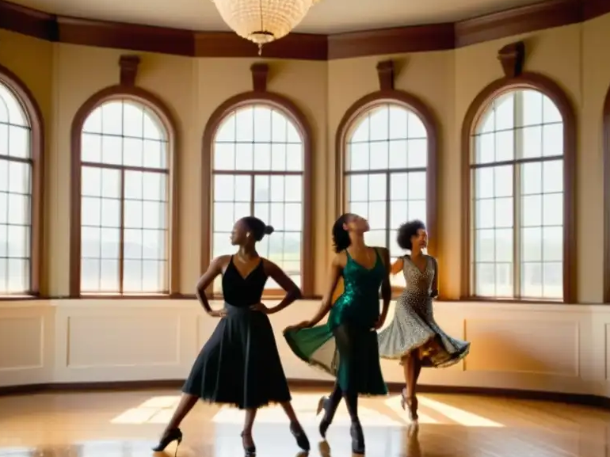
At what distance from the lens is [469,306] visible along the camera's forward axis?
794cm

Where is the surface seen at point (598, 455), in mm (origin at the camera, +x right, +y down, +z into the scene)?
(1890, 1464, 5226)

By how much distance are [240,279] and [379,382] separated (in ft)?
3.83

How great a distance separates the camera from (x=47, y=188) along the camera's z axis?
817cm

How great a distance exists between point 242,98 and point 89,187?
1.84 m

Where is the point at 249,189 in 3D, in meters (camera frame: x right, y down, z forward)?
(-0.59, -0.42, 8.78)

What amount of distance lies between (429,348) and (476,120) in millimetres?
2745

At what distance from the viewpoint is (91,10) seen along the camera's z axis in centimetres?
808

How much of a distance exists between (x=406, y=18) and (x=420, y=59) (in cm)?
46

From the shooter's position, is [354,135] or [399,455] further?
[354,135]

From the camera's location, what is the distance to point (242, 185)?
28.8 ft

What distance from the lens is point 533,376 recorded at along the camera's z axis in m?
7.67

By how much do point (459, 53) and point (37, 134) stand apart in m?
4.32

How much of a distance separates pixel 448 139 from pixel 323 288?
202 centimetres

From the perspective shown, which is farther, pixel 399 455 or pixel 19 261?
pixel 19 261

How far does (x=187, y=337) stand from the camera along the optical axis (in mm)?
8467

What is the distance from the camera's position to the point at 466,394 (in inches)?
312

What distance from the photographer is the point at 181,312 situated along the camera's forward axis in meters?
8.45

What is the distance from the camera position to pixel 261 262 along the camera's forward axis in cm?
516

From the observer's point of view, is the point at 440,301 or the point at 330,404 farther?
the point at 440,301

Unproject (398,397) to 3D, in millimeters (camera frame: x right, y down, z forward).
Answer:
(886, 1601, 7674)
